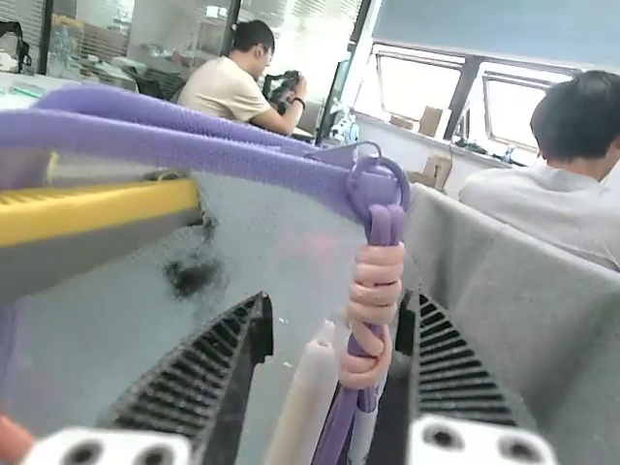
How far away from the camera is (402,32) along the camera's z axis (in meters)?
3.700

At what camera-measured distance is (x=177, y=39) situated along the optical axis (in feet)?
11.336

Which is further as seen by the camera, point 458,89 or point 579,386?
point 458,89

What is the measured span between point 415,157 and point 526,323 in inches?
101.59

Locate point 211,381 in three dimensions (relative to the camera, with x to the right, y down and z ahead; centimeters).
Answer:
(-2.1, 3.5, 10.1)

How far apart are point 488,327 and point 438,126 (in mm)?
2689

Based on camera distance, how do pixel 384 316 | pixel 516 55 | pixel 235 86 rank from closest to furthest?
pixel 384 316
pixel 235 86
pixel 516 55

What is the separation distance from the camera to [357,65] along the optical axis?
3.981 meters

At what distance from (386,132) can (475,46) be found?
84.9 cm

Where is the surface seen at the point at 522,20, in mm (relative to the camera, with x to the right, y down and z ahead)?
(1447, -1368, 2908)

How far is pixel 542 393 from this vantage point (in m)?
0.627

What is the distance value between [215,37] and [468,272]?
11.179 feet

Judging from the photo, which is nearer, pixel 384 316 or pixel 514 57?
pixel 384 316

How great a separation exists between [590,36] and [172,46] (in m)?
2.863

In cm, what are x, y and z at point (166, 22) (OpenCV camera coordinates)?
(-105.2, -157.3, 337.9)

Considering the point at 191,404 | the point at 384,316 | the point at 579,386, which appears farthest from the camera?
the point at 579,386

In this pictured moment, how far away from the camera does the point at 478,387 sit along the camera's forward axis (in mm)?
94

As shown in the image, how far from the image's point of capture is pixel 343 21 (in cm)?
396.8

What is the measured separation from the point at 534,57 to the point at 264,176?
3251mm

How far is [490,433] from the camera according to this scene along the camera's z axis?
8.0 centimetres

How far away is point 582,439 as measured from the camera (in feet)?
1.910

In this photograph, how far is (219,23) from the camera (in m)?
3.535

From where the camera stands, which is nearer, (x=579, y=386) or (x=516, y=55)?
(x=579, y=386)
